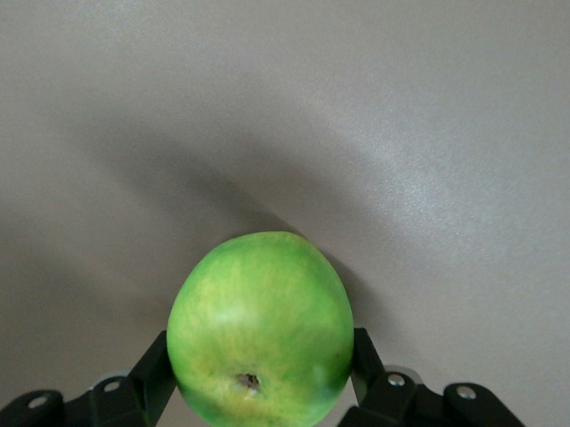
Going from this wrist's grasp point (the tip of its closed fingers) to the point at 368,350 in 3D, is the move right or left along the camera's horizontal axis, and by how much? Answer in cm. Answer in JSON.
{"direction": "right", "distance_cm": 4.1}

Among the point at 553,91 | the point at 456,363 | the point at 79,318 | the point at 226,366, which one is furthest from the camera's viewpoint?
the point at 79,318

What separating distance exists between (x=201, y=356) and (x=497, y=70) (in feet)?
0.568

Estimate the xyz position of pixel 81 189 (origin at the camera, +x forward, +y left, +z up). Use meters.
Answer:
(0.185, 0.111, 0.014)

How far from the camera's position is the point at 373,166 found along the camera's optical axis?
16.6 centimetres

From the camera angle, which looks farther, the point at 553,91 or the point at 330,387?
the point at 553,91

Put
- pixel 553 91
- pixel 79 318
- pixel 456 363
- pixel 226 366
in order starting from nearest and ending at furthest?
pixel 226 366, pixel 553 91, pixel 456 363, pixel 79 318

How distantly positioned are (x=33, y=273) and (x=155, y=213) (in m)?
0.084

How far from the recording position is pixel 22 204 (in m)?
0.191

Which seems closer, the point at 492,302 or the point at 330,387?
the point at 330,387

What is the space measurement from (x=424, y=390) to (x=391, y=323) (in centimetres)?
6.7

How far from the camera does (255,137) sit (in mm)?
171

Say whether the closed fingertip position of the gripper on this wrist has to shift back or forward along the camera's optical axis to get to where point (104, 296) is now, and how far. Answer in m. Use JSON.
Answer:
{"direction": "forward", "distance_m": 0.028}

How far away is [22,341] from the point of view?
7.96 inches

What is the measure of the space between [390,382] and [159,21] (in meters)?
0.187

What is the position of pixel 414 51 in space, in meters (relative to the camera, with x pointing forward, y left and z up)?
(0.158, -0.059, 0.076)

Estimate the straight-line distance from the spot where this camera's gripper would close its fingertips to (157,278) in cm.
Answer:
6.9

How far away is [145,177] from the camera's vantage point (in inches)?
7.10

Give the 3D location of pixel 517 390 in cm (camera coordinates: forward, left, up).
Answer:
(17.2, -11.6, -8.9)

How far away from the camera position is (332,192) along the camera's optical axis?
17.0 centimetres

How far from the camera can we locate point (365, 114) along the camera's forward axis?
164mm

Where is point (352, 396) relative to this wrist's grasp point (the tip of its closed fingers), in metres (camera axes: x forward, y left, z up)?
(0.020, -0.046, -0.038)

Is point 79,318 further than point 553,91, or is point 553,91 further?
point 79,318

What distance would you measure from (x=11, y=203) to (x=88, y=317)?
0.077 m

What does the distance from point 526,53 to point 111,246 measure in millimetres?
225

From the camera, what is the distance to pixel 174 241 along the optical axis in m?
0.183

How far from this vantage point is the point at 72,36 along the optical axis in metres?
0.175
